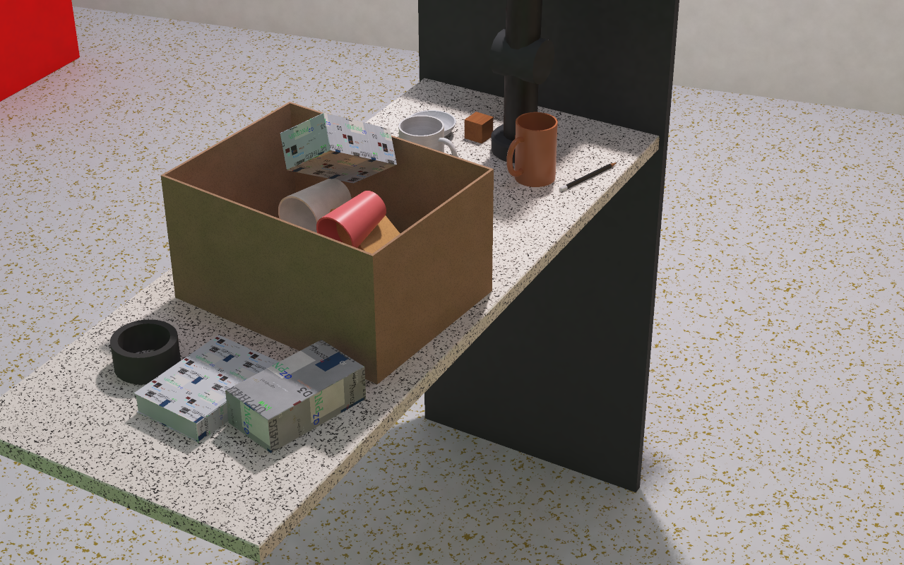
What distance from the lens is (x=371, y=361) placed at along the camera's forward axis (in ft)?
7.387

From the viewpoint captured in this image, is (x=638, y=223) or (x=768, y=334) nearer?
(x=638, y=223)

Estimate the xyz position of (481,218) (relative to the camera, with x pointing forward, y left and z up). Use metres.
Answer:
(2.369, -0.044, 0.097)

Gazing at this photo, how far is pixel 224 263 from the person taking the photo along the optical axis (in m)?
2.347

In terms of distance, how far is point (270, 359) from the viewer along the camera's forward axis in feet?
7.417

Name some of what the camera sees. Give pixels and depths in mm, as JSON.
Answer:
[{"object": "mug", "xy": [534, 150], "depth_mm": 2711}, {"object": "cup", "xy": [354, 217], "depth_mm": 2275}]

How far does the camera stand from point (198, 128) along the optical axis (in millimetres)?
4817

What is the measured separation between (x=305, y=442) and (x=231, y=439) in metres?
0.103

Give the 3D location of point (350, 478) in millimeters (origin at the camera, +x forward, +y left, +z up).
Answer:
(3422, 222, -430)

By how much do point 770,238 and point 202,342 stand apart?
228.4 cm

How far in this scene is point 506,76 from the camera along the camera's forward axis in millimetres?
2770

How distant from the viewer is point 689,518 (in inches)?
130.25

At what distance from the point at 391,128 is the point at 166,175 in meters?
0.688

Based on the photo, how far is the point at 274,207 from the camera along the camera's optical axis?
259.5cm

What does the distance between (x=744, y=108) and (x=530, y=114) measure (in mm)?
2320

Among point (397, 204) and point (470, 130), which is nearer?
point (397, 204)

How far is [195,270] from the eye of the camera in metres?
2.396
